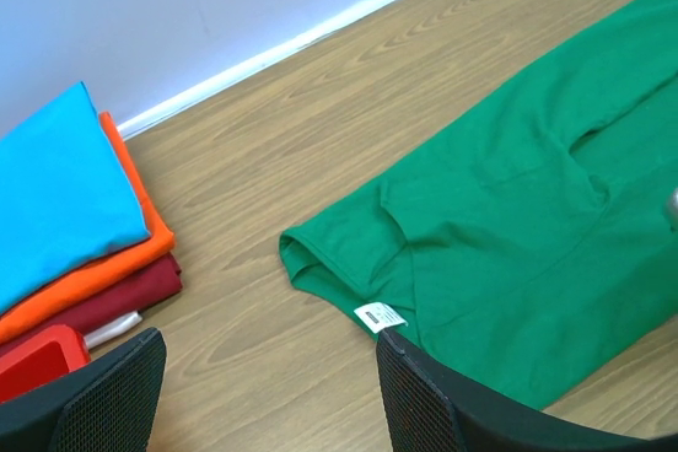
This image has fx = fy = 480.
Estimate the distance between the fingertips and the green cloth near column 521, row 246. The distance from the fingertips to the green cloth is 0.313 metres.
From the jaws, how far left or right is the small white neck label? I need to move sideways to line up with the small white neck label, and the move is 0.077 metres right.
Tool tip moves 0.084 metres along its heading. Still short of the small white neck label afterwards? yes
